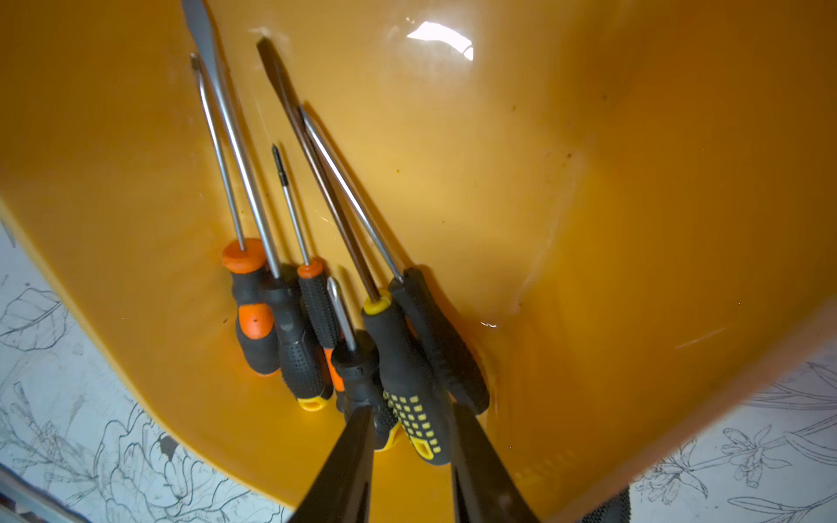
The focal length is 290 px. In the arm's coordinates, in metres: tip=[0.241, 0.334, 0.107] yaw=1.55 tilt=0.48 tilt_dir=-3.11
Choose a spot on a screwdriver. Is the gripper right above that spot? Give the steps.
Screwdriver: pixel (355, 360)
Where the gripper would land: (415, 376)
Error right in the picture ~ -0.029 m
Error up in the picture ~ 0.004 m
Picture right, in the arm's axes = (cos(yaw), sin(yaw)) = (cos(1.55), sin(1.55)) = (0.021, 1.000)
Picture up, in the arm's axes = (-sin(yaw), cos(yaw)) = (-1.000, 0.021)
Move = error right * picture right + error up * picture up = -0.029 * (0.021, 1.000) + 0.004 * (-1.000, 0.021) = (-0.005, -0.029) m
New position = tip + move = (0.241, 0.334) + (-0.005, -0.029) = (0.236, 0.305) m
Length of the move = sqrt((-0.005)**2 + (-0.029)**2) = 0.029 m
Lined up (within 0.02 m)? 0.029 >= 0.02, so no
